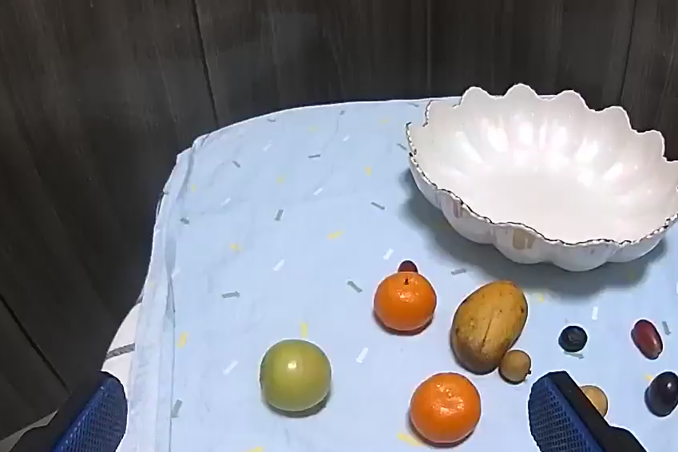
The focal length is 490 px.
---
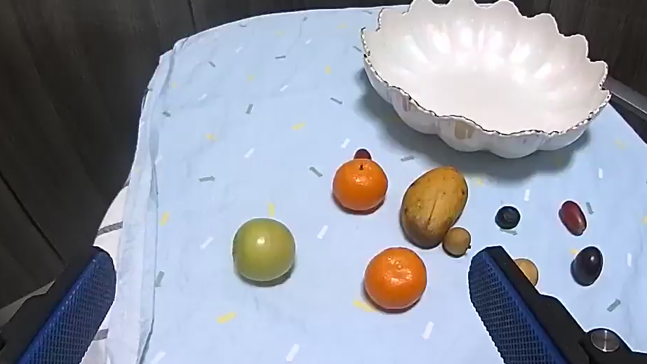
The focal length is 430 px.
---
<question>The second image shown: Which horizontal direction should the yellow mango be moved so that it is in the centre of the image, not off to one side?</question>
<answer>Left</answer>
